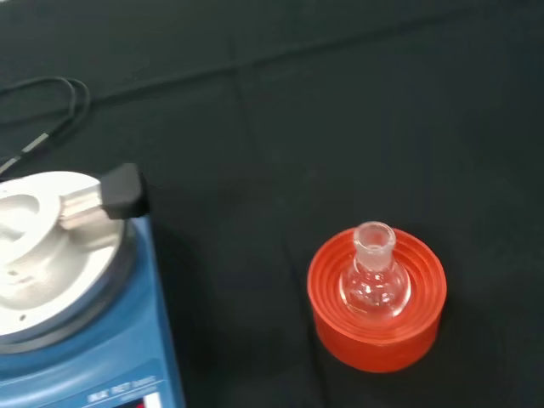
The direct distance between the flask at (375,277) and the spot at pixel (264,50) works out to 39 centimetres.
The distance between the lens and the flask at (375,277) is 35 centimetres.
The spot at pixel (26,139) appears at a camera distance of 59 centimetres.
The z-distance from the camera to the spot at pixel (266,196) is 49 centimetres.
